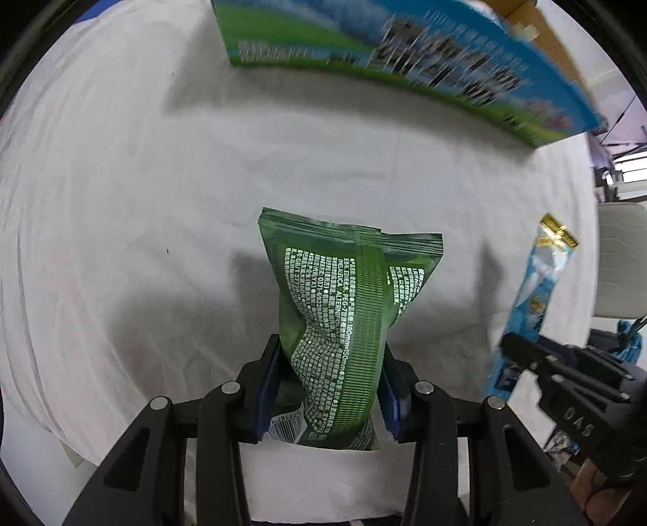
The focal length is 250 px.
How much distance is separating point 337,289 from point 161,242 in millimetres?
104

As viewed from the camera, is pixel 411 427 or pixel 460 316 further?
pixel 460 316

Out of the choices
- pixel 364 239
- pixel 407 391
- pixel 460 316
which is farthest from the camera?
pixel 460 316

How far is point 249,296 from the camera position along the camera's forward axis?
125 mm

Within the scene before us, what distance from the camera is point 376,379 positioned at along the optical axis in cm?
7.8

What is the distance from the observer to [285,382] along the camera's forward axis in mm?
100

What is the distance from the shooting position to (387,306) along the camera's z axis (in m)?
0.081

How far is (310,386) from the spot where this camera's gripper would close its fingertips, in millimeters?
50

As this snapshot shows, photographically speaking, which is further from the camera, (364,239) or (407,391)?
(364,239)

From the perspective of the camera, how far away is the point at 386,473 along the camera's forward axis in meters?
0.148

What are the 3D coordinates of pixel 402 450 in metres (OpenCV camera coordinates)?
(0.058, 0.135, 0.148)

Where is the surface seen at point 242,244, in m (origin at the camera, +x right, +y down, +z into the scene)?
(-0.043, -0.016, 0.123)

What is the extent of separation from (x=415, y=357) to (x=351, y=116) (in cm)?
15.3

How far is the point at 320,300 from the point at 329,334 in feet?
0.037

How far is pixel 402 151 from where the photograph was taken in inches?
5.24

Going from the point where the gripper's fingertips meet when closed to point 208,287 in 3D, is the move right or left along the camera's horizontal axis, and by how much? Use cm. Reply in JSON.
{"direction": "left", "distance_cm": 6.2}

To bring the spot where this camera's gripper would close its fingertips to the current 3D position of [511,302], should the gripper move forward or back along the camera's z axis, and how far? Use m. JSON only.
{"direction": "forward", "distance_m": 0.024}

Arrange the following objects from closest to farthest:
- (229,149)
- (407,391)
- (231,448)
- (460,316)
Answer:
1. (231,448)
2. (407,391)
3. (229,149)
4. (460,316)

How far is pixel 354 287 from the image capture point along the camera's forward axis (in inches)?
3.17

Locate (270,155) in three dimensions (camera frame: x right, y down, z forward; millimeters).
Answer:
(-30, -65, 122)

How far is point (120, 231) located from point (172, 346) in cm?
7.7

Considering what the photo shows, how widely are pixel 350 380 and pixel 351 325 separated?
0.019 metres

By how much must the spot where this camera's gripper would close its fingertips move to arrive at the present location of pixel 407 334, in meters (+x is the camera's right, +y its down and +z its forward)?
(0.049, 0.001, 0.010)

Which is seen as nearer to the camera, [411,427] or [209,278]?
[411,427]

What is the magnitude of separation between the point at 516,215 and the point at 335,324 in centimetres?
17.7

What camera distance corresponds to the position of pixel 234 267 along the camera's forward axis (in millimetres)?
123

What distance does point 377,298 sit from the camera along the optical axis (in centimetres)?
8.0
